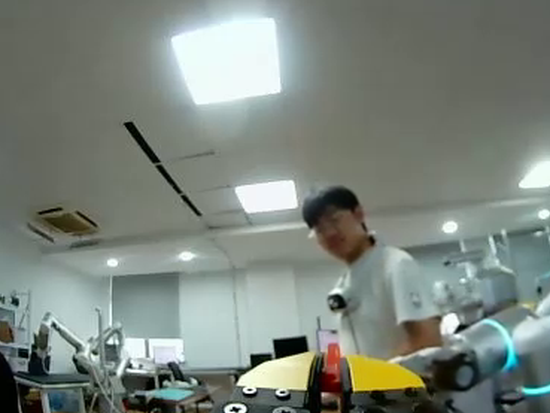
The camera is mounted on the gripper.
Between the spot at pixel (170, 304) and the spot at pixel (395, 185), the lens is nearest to the spot at pixel (395, 185).
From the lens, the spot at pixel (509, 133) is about 7.9 ft away.
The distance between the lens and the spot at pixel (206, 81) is 5.9 ft.
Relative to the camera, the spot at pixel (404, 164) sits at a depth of 9.7 ft.
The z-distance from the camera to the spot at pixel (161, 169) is 9.0 ft.
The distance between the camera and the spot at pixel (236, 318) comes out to 16.4 ft.
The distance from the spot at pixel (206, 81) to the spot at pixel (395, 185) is 8.0 ft.
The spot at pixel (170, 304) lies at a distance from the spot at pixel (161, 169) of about 11.1 ft.
